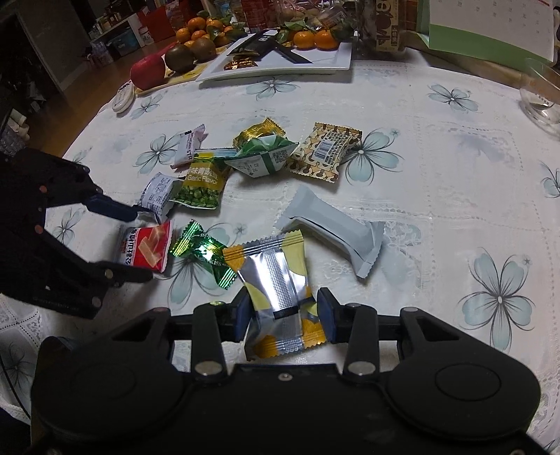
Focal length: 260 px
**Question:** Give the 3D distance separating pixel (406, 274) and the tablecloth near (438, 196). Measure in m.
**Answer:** 0.081 meters.

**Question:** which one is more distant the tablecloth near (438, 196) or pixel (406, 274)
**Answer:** The tablecloth near (438, 196).

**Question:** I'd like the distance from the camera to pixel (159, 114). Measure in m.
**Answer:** 0.365 meters.

